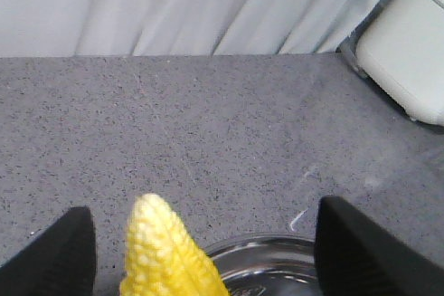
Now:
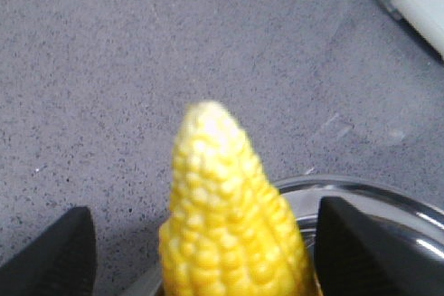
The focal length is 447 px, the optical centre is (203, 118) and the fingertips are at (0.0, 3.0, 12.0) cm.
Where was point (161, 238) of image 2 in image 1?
[120, 290]
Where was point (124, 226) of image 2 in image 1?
[108, 281]
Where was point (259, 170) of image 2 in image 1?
[187, 240]
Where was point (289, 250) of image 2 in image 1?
out of view
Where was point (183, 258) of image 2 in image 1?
out of view
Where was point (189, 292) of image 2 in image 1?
out of view
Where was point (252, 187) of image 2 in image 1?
[180, 253]
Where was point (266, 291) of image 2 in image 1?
out of view
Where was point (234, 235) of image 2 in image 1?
[166, 287]
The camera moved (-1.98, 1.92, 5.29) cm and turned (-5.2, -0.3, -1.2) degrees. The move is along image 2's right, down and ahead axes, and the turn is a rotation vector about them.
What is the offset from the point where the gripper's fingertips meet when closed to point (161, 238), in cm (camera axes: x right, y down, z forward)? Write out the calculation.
Match in image 1: (120, 290)
Lens distortion: small
With the camera's turn undone = (120, 290) rotated by (5.2, 0.3, 1.2) degrees = (122, 243)
Disparity in x = 122 - 161 = -39 px
Pixels from centre = 122 - 203 = -81 px
Depth = (focal length * move right - pixels from centre * move ahead) / disparity = (447 * (-1.98) - (-81) * 5.29) / (-39) = (-885.06 - (-428.49)) / (-39) = -456.57 / (-39) = 11.7 cm
Right of the camera = (x - centre x) * depth / focal length = (161 - 203) * 11.7 / 447 = -1.1 cm
Down from the camera = (y - centre y) * depth / focal length = (238 - 118) * 11.7 / 447 = 3.1 cm
Offset = (right, down, depth) - fingertips = (-1.1, 3.1, 11.7) - (0.0, 3.0, 12.0) = (-1.1, 0.1, -0.3) cm
Would the fingertips close on that exact spot? yes
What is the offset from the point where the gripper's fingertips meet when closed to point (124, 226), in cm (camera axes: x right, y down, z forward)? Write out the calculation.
Match in image 1: (108, 281)
Lens distortion: small, but there's too little parallax to triangulate reliably
Depth ~ 30.7 cm
Right of the camera = (x - centre x) * depth / focal length = (124 - 203) * 30.7 / 447 = -5.4 cm
Down from the camera = (y - centre y) * depth / focal length = (226 - 118) * 30.7 / 447 = 7.4 cm
Offset = (right, down, depth) - fingertips = (-5.4, 7.4, 30.7) - (0.0, 3.0, 12.0) = (-5.4, 4.4, 18.7) cm
Would the fingertips close on that exact spot? no
